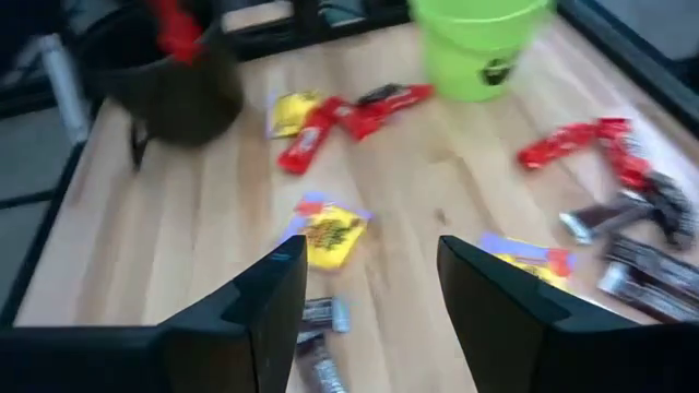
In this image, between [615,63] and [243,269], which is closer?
[243,269]

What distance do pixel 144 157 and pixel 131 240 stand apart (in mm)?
135

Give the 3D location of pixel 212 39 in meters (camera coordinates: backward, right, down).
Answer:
(-0.386, -0.148, -0.169)

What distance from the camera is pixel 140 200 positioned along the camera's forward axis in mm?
435

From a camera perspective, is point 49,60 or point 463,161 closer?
point 463,161

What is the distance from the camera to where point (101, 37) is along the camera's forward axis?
0.440m

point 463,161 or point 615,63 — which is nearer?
point 463,161

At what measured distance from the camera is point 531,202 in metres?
0.350

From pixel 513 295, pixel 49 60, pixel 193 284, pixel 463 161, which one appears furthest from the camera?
pixel 49 60

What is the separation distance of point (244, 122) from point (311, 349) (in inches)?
12.68

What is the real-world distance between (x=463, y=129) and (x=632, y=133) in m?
0.168

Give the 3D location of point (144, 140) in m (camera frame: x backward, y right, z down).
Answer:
(-0.491, -0.283, -0.076)

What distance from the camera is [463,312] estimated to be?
91 millimetres

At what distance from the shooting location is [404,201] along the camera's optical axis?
1.230ft

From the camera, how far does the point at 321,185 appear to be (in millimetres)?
405

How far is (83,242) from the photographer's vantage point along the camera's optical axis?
1.338 ft

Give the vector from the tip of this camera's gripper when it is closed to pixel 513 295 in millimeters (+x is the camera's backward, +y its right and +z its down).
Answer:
(39, 23, 2)

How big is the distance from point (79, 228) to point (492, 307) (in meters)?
0.494

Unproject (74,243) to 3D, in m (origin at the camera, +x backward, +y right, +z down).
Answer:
(-0.409, -0.318, 0.058)

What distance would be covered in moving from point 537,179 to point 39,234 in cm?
57.6

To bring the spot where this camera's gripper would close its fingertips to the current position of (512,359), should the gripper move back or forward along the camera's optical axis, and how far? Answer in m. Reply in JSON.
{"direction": "back", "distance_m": 0.038}

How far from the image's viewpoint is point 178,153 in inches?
18.70

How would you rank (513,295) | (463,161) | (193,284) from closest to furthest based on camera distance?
(513,295)
(193,284)
(463,161)

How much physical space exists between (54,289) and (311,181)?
298 mm

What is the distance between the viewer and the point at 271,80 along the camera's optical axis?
0.543 m

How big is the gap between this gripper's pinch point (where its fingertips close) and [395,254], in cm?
23.7

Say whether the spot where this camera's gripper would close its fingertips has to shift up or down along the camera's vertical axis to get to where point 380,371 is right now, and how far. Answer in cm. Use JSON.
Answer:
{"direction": "down", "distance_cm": 12.3}
